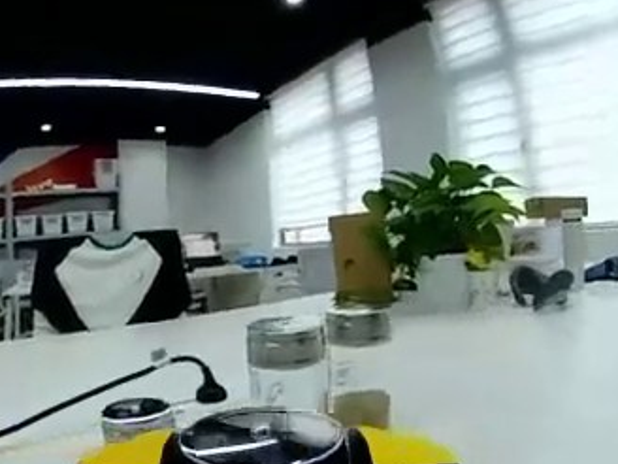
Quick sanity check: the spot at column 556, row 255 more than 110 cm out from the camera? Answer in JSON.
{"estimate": true}
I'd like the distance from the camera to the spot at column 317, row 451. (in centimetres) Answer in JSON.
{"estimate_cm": 8.3}
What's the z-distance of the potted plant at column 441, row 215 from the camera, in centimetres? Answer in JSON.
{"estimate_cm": 85.6}
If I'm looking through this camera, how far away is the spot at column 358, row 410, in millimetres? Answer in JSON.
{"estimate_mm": 284}
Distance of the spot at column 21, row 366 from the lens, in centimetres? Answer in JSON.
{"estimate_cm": 52.3}
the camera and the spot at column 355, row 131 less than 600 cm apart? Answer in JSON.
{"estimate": true}
